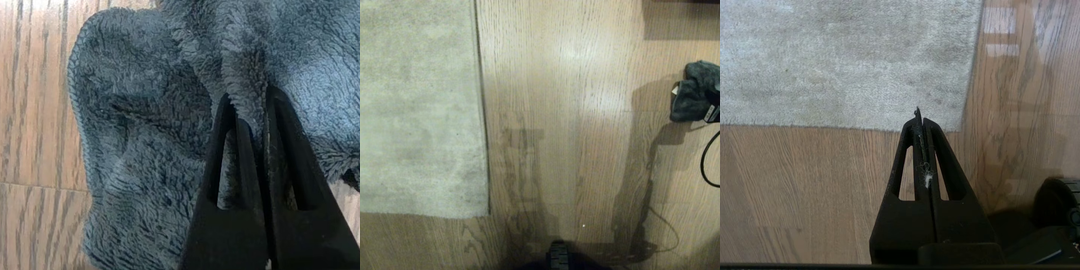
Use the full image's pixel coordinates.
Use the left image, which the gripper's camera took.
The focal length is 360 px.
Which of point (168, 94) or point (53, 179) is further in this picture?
point (53, 179)

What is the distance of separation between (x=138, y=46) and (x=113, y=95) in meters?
0.022

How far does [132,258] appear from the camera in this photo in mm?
155

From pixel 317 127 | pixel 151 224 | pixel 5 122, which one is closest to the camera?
pixel 317 127

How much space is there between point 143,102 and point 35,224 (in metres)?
0.087

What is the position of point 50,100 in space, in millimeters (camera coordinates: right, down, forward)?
(-58, -16, 170)

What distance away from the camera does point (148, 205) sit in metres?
0.150

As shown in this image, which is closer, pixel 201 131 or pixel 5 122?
pixel 201 131

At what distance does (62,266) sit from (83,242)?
1.40 inches

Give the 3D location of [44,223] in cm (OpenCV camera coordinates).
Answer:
(-6.4, 4.1, 18.4)

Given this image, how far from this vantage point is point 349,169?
139mm

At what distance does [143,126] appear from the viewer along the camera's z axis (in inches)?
5.91

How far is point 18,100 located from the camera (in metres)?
0.171

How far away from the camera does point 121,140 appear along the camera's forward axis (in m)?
0.155

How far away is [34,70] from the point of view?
0.167 meters

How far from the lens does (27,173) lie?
179mm

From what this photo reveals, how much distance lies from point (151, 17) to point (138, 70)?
22mm
